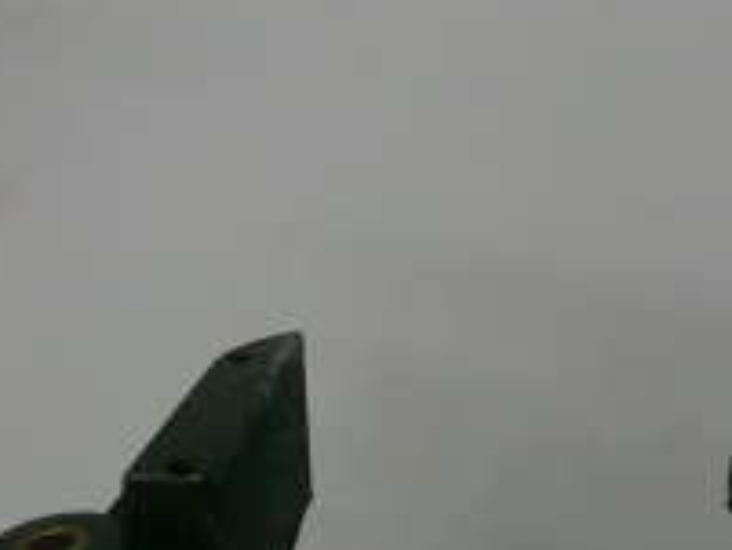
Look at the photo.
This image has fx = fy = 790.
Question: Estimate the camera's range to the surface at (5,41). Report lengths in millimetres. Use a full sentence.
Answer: The camera is separated from the surface at (5,41) by 248 mm.

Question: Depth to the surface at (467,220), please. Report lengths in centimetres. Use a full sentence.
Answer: The surface at (467,220) sits 18.2 cm from the camera.

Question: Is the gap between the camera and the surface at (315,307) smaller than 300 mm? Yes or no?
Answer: yes

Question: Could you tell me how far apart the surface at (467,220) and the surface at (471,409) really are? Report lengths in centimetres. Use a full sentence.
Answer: The vector from the surface at (467,220) to the surface at (471,409) has a length of 5.2 cm.

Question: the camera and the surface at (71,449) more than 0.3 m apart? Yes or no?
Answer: no

